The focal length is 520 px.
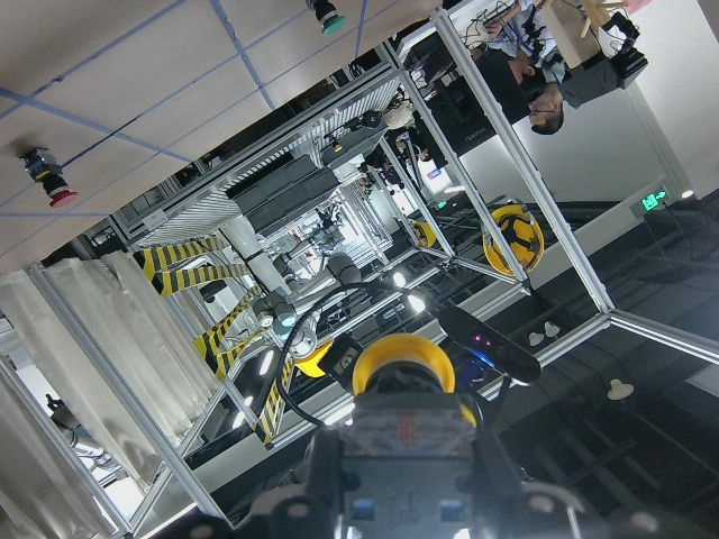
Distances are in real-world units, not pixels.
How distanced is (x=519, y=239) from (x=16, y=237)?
1.65m

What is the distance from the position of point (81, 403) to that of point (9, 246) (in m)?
1.41

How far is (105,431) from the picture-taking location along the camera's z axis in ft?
7.48

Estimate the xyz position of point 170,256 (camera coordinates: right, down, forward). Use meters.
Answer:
(-0.797, -0.062, 2.159)

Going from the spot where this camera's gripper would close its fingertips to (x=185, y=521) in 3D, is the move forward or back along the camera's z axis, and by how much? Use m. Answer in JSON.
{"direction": "back", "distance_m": 0.051}

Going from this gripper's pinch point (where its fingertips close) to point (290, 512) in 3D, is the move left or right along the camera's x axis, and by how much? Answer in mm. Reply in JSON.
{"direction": "left", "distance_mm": 29}

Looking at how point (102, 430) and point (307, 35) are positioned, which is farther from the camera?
point (102, 430)

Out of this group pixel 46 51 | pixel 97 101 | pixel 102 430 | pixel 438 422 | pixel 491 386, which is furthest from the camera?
pixel 102 430

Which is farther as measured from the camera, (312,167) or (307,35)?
(312,167)

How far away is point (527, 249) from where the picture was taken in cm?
205.8

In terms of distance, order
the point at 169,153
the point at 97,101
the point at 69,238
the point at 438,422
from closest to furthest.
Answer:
the point at 438,422, the point at 97,101, the point at 169,153, the point at 69,238

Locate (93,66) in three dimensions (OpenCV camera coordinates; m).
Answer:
(-0.313, -0.239, 0.605)

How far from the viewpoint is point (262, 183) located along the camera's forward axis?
2.08m

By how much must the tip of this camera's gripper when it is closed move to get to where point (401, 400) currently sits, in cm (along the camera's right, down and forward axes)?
(0.0, -1.7, 0.4)

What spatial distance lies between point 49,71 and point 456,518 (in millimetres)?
623

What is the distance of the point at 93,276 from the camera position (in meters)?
2.73

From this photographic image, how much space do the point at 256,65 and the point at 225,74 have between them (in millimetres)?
74

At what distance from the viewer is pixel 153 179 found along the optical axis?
4.025 ft

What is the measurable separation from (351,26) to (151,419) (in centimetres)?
108.4

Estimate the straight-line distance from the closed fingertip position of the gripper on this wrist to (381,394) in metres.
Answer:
0.02

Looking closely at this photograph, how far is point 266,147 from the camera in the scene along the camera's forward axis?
1876mm

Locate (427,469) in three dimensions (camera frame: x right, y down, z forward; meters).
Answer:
(0.018, 0.054, 0.143)

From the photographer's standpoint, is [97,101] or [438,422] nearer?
[438,422]

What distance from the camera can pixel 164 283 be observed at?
6.534 ft

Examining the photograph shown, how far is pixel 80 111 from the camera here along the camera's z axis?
0.69 meters

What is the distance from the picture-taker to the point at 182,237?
243.6cm

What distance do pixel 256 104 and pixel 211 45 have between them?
0.43 m
